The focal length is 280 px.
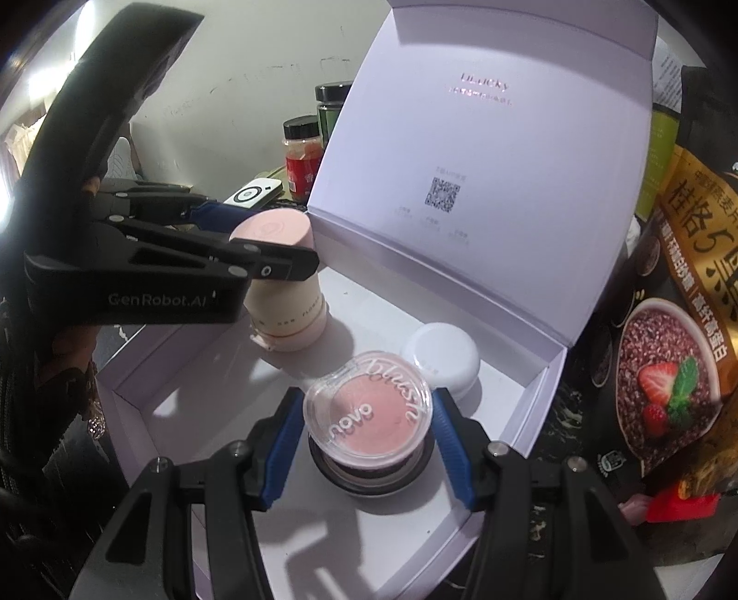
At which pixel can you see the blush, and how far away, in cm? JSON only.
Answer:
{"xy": [369, 409], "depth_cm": 11.2}

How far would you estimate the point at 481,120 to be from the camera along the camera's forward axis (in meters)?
0.132

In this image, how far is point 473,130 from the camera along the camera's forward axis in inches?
5.40

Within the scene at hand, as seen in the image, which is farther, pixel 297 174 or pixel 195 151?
pixel 195 151

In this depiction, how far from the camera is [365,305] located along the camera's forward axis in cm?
22.9

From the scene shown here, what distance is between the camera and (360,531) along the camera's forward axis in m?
0.128

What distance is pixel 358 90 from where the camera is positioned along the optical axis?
0.574 feet

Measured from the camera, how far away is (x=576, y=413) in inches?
6.39

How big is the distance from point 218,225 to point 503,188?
17.3cm

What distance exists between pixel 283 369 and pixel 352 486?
10.7 centimetres

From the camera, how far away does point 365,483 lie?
4.35 inches

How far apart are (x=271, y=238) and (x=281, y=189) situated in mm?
269

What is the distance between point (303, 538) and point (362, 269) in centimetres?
19.8

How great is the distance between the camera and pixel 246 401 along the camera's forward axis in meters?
0.180

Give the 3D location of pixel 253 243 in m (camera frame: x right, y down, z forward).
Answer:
(-0.050, -0.034, 0.115)

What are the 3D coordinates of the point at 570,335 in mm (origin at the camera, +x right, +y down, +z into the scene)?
(116, 9, 130)

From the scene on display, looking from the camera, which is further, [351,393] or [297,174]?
[297,174]

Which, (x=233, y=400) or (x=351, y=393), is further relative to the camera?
(x=233, y=400)

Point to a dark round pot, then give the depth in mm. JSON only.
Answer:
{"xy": [369, 476], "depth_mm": 110}
